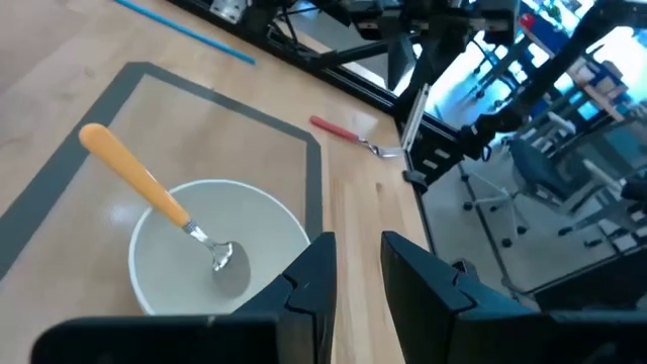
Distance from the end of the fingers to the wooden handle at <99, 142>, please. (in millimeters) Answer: 198 mm.
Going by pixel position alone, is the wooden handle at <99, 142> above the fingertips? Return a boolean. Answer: True.
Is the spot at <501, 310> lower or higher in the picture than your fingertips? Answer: The spot at <501, 310> is lower in the picture.
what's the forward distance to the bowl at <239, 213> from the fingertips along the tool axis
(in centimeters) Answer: Something like 19.3 cm.
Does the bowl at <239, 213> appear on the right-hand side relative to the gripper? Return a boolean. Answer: False
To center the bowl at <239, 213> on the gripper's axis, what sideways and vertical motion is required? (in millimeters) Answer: It's 96 mm left and 80 mm down in the gripper's frame.
